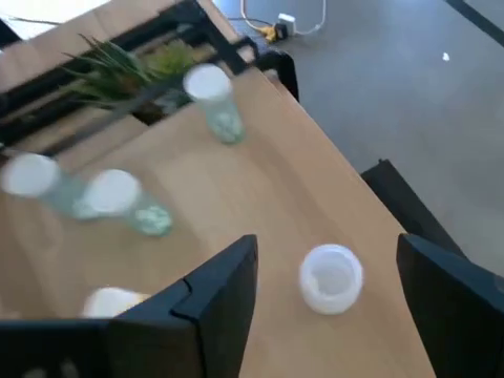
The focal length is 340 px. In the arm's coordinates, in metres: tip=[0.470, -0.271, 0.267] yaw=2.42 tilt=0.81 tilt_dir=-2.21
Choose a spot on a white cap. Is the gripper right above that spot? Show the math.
White cap: pixel (32, 172)
Going straight down, the gripper lands at: (332, 299)
Offset right in the picture ≈ -0.172 m
Offset up in the picture ≈ 0.062 m
Picture right, in the arm's axes = (cos(yaw), sin(yaw)) = (cos(2.42), sin(2.42)) = (-0.751, 0.661)
Picture up, in the arm's axes = (-sin(yaw), cos(yaw)) = (-0.661, -0.751)
Move = offset right × picture right + offset up × picture up = -0.172 × (-0.751, 0.661) + 0.062 × (-0.661, -0.751) = (0.088, -0.160) m
Goal = tip + move = (0.470, -0.271) + (0.088, -0.160) = (0.558, -0.431) m
Distance to move = √(0.088² + (-0.160)²) = 0.183 m
Lined up (within 0.02 m)? 0.183 ≥ 0.02, so no
